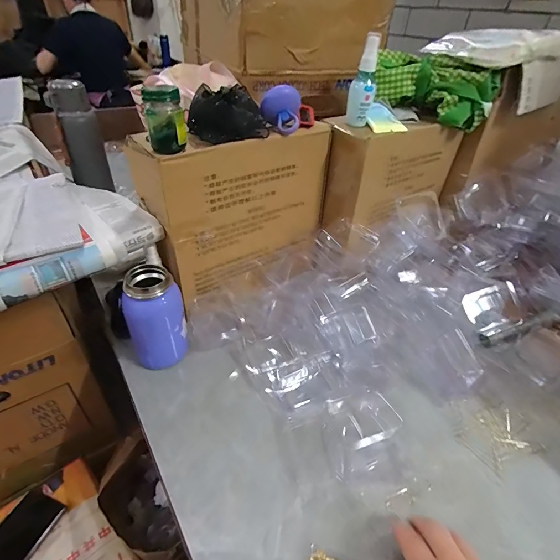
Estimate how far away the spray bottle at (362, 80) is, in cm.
50.2
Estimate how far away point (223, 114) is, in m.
0.42
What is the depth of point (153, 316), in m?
0.43
